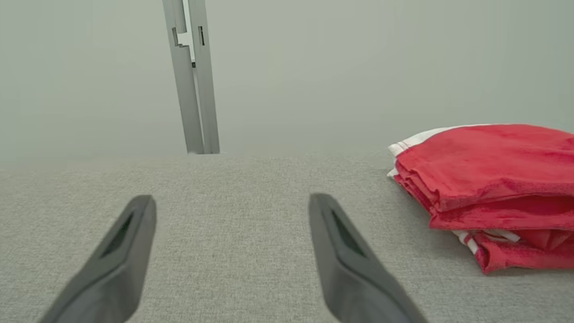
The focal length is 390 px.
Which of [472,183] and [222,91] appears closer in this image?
[472,183]

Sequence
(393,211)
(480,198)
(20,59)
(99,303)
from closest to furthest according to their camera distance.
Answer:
(99,303) < (480,198) < (393,211) < (20,59)

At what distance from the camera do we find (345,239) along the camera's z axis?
0.309 feet

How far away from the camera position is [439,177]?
33.1cm

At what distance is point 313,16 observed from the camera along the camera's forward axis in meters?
0.73

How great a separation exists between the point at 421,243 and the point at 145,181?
29.0 centimetres

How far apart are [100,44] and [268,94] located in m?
0.36

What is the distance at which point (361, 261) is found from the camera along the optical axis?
0.09 metres

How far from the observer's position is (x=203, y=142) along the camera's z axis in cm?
84.2

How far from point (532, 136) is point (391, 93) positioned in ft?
1.43

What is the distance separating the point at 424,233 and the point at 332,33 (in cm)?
50.2

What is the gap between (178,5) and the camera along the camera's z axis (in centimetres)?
72.3

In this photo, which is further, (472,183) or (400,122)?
(400,122)

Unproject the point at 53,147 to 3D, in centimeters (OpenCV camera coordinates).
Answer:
(-54.4, -3.4, 83.9)

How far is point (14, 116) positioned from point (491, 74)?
1.00 m

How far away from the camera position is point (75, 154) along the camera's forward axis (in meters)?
0.85

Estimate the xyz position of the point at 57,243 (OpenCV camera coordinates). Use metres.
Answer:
(-0.206, 0.074, 0.323)

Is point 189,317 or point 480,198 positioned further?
point 480,198

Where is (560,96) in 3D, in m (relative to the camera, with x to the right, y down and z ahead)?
(0.507, -0.121, 0.815)

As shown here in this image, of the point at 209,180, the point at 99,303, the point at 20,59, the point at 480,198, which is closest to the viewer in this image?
the point at 99,303

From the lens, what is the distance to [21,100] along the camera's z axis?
2.589 feet

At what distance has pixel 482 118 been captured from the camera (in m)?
0.82

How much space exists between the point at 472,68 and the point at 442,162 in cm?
51.1
